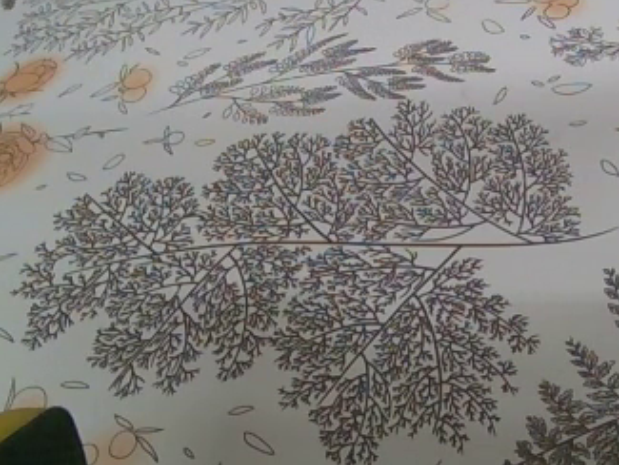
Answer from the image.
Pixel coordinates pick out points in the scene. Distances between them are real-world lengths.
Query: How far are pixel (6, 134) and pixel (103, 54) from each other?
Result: Just about 44 mm.
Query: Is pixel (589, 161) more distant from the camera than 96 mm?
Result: yes
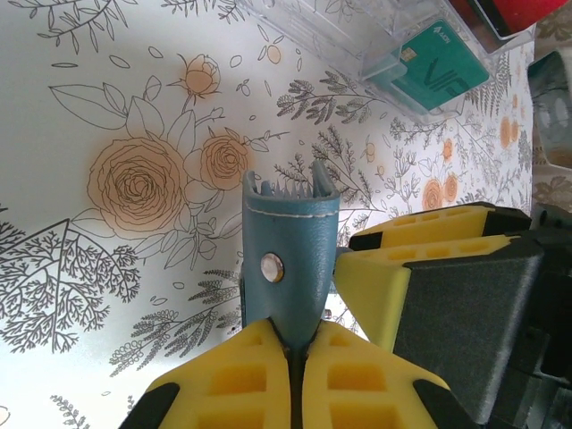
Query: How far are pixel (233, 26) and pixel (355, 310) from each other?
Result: Just about 140 mm.
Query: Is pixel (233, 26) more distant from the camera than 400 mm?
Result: no
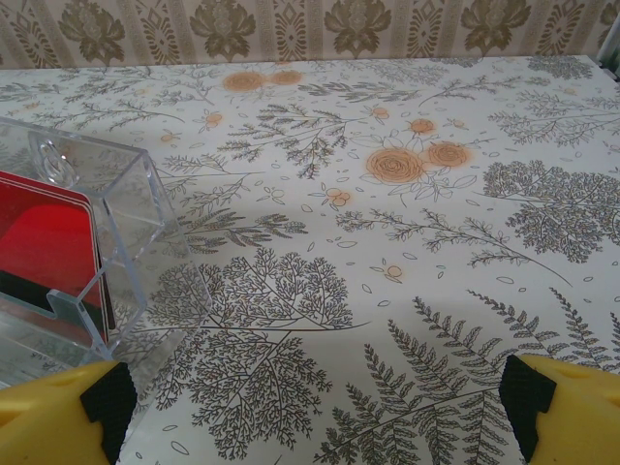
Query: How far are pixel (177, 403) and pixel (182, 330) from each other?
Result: Just about 35 mm.
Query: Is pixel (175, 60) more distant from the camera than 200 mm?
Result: yes
